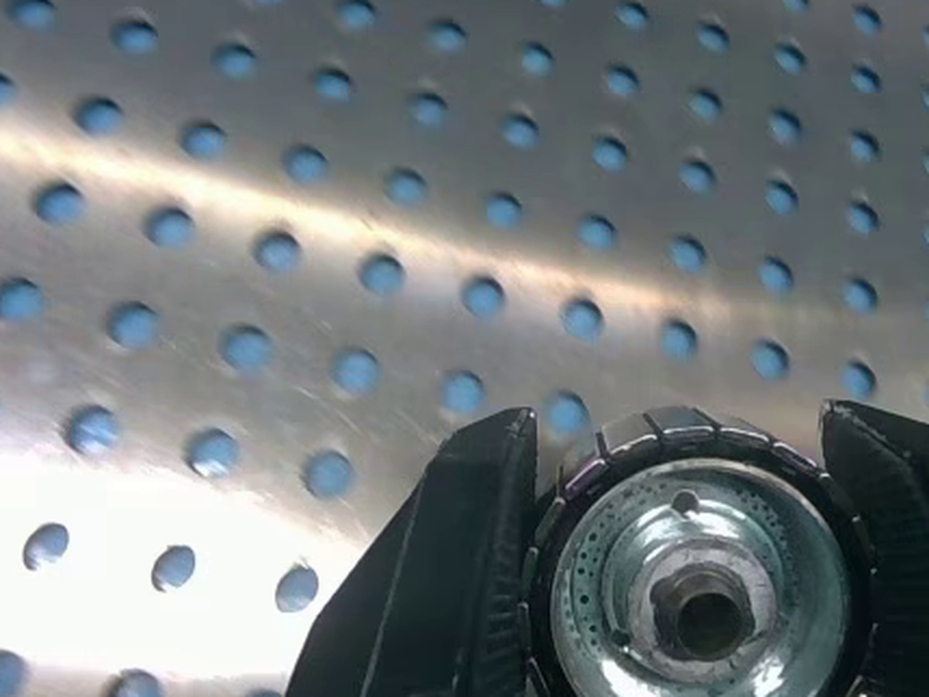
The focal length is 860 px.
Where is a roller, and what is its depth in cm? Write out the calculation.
Pixel: (698, 592)
Opposite edges: (528, 554), (867, 646)
Size in pixels = sqrt((867 - 528)^2 + (646 - 554)^2) = 351 px
Actual size: about 3.5 cm
Distance from the camera = focal length * actual size / size in pixels = 860 * 3.5 / 351 = 8.6 cm
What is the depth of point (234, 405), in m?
0.131
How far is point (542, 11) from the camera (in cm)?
16.9
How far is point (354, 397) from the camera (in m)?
0.136
